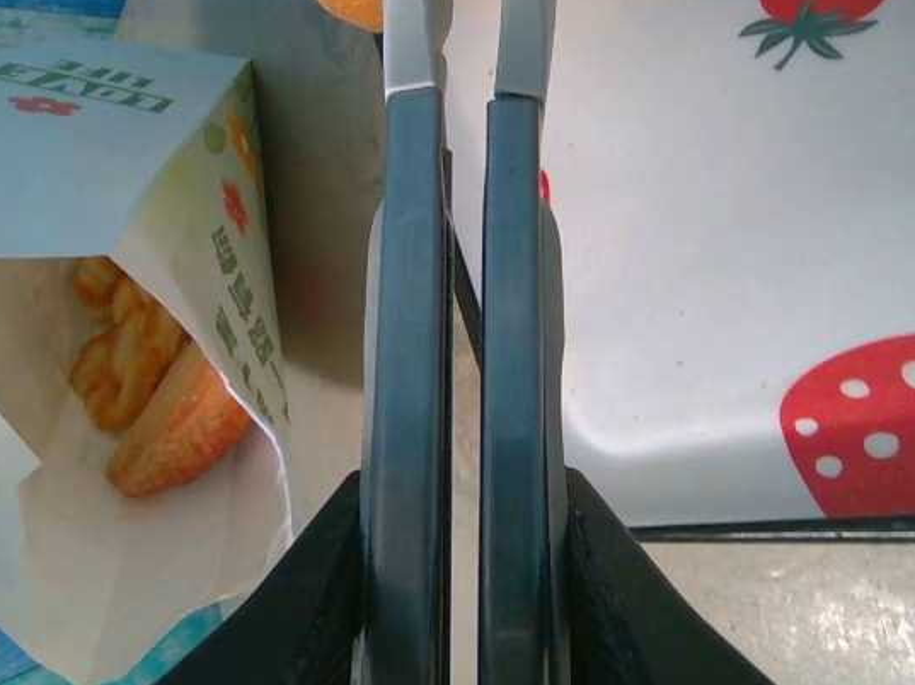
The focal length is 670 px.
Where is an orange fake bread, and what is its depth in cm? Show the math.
Location: (191, 423)
Edge pixels: (147, 407), (207, 467)
Size in the image = √((207 - 147)² + (467 - 407)²) = 85 px
Real size ≈ 4.4 cm
Distance = focal length · real size / size in the image = 670 · 4.4 / 85 = 34.7 cm
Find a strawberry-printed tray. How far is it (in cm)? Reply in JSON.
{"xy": [771, 155], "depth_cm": 16.5}
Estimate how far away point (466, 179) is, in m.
0.25
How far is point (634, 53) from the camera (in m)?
0.19
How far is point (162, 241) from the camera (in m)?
0.23
